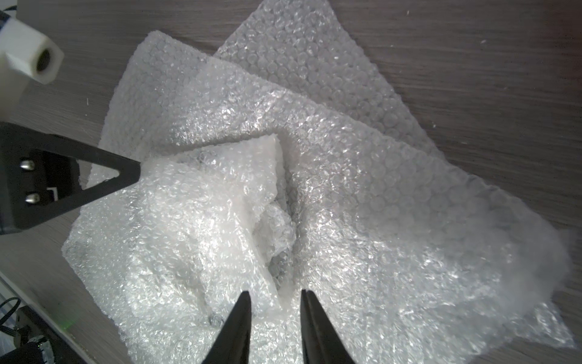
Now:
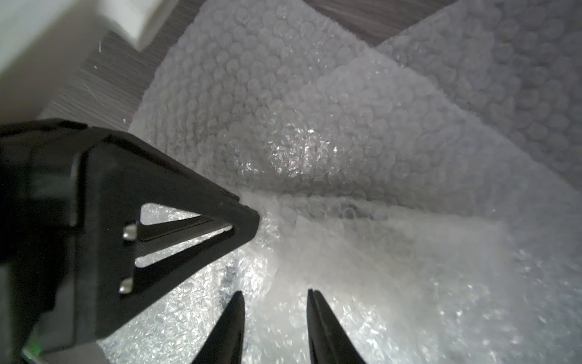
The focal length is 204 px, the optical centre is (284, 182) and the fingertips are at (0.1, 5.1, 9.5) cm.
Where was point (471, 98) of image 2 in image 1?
[268, 67]
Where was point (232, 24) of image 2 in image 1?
[142, 63]
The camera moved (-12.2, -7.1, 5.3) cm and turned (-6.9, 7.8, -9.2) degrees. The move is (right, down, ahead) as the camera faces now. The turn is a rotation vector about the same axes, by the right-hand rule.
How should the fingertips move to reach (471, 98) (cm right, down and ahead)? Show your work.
In image 1: (268, 67)
Lens distortion: small
Corrected for the turn = (268, 67) rotated by (6.9, -7.8, 9.2) degrees = (260, 27)
Parallax in x = 260 - 471 = -211 px
Pixels from centre = 260 - 284 = -24 px
Depth = (focal length * move right - pixels from centre * move ahead) / parallax = (204 * (-12.2) - (-24) * 5.3) / (-211) = (-2488.8 - (-127.2)) / (-211) = -2361.6 / (-211) = 11.2 cm
Right of the camera: about 10.3 cm
Down from the camera: about -4.3 cm
From the fingertips = (right, down, depth) - fingertips = (10.3, -4.3, 11.2) - (0.1, 5.1, 9.5) = (10.2, -9.4, 1.7) cm
Between the fingers? no
